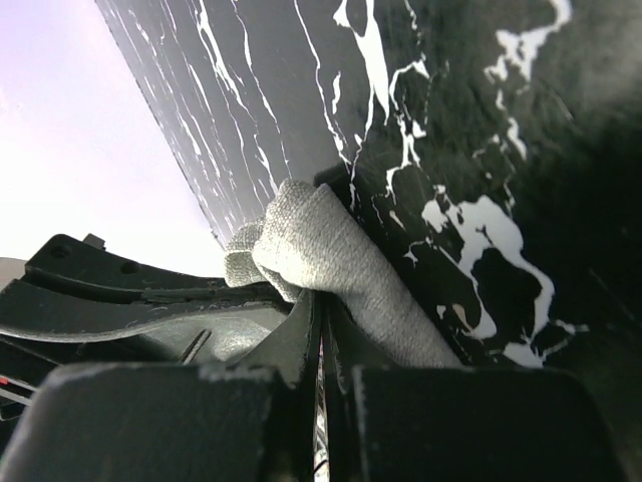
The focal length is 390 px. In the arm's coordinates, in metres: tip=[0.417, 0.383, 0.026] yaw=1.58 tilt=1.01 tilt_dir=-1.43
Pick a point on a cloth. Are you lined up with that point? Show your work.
Cloth: pixel (306, 245)
Going straight down, the gripper lands at: (349, 279)
Error right in the image ≈ 0.004 m
Error up in the image ≈ 0.045 m
Image right, in the arm's axes = (cos(yaw), sin(yaw)) = (cos(1.58), sin(1.58)) = (-0.009, 1.000)
Image up, in the arm's axes = (-sin(yaw), cos(yaw)) = (-1.000, -0.009)
Move = error right × image right + error up × image up = 0.004 × (-0.009, 1.000) + 0.045 × (-1.000, -0.009) = (-0.045, 0.004) m
Goal = tip + move = (0.417, 0.383) + (-0.045, 0.004) = (0.372, 0.387) m
Length of the move = √((-0.045)² + 0.004²) = 0.045 m
Lined up (within 0.02 m)? 0.045 ≥ 0.02, so no
